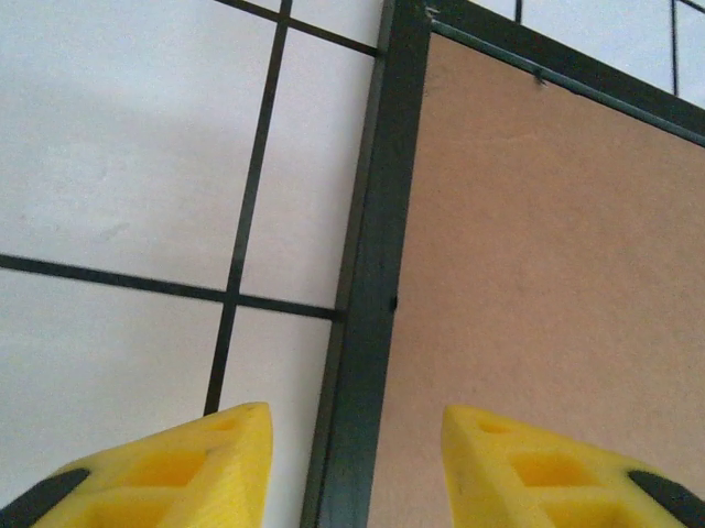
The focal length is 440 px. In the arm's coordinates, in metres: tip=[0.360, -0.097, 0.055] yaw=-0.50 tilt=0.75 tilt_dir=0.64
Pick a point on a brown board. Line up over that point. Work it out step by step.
Brown board: at (552, 310)
Spot straight below the gripper: (303, 404)
Offset right in the image ≈ 0.099 m
Offset up in the image ≈ 0.032 m
Image right, in the arm's axes = (cos(yaw), sin(yaw)) = (cos(-0.50), sin(-0.50)) = (0.878, -0.479)
Image up, in the arm's axes = (-sin(yaw), cos(yaw)) = (0.479, 0.878)
Move = offset right × image right + offset up × image up = 0.099 × (0.878, -0.479) + 0.032 × (0.479, 0.878) = (0.102, -0.019) m
New position = tip + move = (0.360, -0.097) + (0.102, -0.019) = (0.462, -0.116) m
Length of the move = √(0.102² + (-0.019)²) = 0.104 m
Lined up before moving (within 0.02 m)? 0.104 ≥ 0.02, so no
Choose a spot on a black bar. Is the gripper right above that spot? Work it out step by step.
Black bar: at (35, 266)
Spot straight below the gripper: (303, 404)
Offset right in the image ≈ -0.076 m
Offset up in the image ≈ 0.037 m
Image right, in the arm's axes = (cos(yaw), sin(yaw)) = (cos(-0.50), sin(-0.50)) = (0.878, -0.479)
Image up, in the arm's axes = (-sin(yaw), cos(yaw)) = (0.479, 0.878)
Move = offset right × image right + offset up × image up = -0.076 × (0.878, -0.479) + 0.037 × (0.479, 0.878) = (-0.049, 0.069) m
New position = tip + move = (0.360, -0.097) + (-0.049, 0.069) = (0.311, -0.028) m
Length of the move = √((-0.049)² + 0.069²) = 0.085 m
Lined up (within 0.02 m)? 0.085 ≥ 0.02, so no
